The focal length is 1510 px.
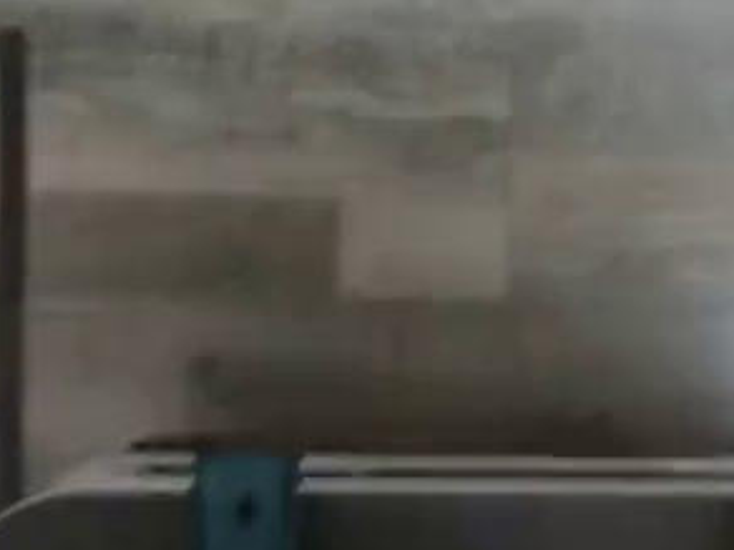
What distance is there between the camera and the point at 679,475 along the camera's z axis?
0.67 metres

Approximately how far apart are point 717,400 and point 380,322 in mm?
217

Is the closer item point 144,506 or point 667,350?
point 144,506

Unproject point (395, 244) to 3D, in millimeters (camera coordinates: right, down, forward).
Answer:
(18, -19, 957)

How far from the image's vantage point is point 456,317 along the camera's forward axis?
957 millimetres

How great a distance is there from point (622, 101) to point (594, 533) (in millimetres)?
388

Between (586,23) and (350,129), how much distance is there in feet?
0.54

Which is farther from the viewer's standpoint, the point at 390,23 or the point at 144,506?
the point at 390,23

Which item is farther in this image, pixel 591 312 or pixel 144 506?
pixel 591 312

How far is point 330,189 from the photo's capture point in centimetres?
95.8

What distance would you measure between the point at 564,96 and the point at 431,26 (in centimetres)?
9.6

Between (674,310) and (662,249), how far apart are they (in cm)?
3.9

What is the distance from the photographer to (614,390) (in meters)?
0.95

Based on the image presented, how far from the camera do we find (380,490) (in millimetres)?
636

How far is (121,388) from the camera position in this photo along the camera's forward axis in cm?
97.0

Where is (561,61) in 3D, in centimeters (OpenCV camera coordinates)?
(12.3, -13.5, 94.8)

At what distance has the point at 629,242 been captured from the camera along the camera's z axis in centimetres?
95.0

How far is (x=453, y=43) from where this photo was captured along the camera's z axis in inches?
37.42

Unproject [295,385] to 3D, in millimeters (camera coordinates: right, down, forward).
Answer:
(-45, 70, 964)

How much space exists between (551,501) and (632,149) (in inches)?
14.63

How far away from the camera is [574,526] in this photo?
0.63 metres
